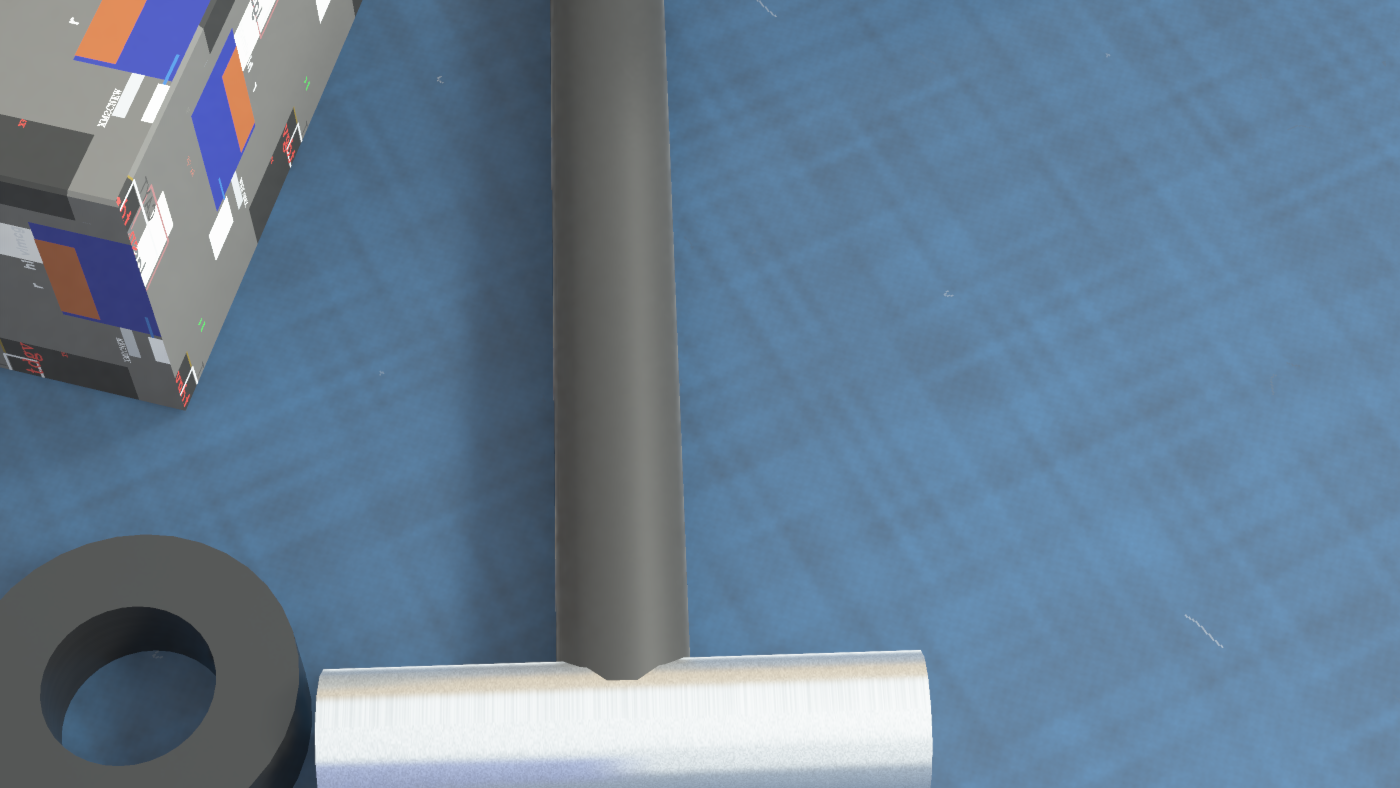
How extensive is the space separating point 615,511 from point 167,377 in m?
0.098

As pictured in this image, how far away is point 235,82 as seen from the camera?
1.642 feet

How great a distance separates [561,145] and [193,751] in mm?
149

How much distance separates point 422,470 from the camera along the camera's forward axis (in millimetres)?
509

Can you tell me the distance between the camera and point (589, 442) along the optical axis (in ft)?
1.591

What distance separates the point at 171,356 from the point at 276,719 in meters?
0.082

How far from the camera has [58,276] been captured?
0.482m

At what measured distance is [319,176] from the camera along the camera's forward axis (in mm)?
547

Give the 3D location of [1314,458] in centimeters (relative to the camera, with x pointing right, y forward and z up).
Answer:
(12.4, 51.2, -1.3)

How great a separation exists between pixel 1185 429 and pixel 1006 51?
0.102 meters

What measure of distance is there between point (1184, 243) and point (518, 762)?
188mm

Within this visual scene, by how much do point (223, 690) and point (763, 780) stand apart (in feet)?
0.328

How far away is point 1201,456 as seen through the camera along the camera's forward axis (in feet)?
1.680

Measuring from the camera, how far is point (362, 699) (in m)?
0.455

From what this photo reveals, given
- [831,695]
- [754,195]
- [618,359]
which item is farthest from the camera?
[754,195]

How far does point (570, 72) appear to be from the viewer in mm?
533

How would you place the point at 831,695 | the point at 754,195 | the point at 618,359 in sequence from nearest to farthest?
the point at 831,695 < the point at 618,359 < the point at 754,195

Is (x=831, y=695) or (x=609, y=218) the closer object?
(x=831, y=695)

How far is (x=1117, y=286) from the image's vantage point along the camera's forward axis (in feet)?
1.750

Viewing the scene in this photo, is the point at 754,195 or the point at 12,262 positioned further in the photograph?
the point at 754,195

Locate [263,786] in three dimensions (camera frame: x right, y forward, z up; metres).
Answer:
(-0.079, 0.459, -0.071)

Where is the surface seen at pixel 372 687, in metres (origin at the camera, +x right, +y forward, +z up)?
(-0.059, 0.457, -0.053)
